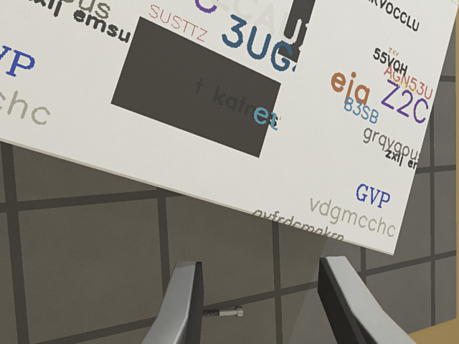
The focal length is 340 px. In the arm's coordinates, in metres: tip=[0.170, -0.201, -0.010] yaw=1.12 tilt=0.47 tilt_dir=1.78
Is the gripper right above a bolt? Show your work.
Bolt: at (224, 312)
Where the gripper would land: (222, 249)
Offset right in the image ≈ -0.002 m
Offset up in the image ≈ -0.029 m
Image right, in the arm's axes = (cos(yaw), sin(yaw)) = (cos(1.12), sin(1.12)) = (0.436, 0.900)
Image up, in the arm's axes = (-sin(yaw), cos(yaw)) = (-0.900, 0.436)
Move = offset right · image right + offset up · image up = -0.002 · (0.436, 0.900) + (-0.029) · (-0.900, 0.436) = (0.025, -0.014) m
New position = tip + move = (0.170, -0.201) + (0.025, -0.014) = (0.195, -0.215) m
Length of the move = √(0.025² + (-0.014)²) = 0.029 m
Lined up (within 0.02 m)? 0.029 ≥ 0.02, so no
